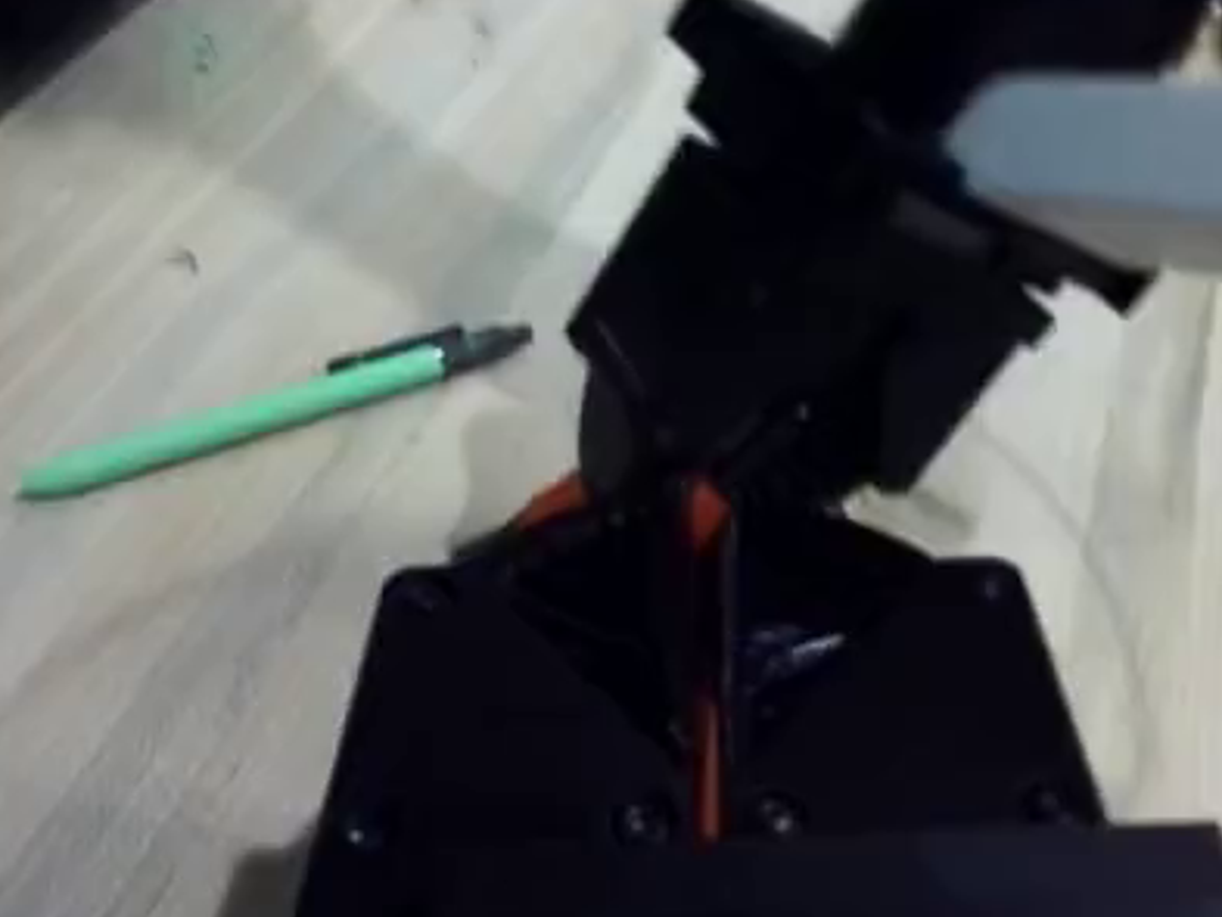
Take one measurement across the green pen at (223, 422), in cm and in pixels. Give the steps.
True span ≈ 14.8 cm
Edge pixels: (20, 485), (531, 327)
Span in pixels = sqrt((531 - 20)^2 + (485 - 327)^2) = 535 px
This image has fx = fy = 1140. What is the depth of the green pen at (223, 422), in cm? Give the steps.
Distance from the camera = focal length * true span / span in pixels = 1140 * 14.8 / 535 = 31.5 cm
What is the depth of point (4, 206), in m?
0.32
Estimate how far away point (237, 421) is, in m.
0.31
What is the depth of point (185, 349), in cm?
32.2
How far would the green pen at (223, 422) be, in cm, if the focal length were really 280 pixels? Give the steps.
Distance from the camera = focal length * true span / span in pixels = 280 * 14.8 / 535 = 7.7 cm
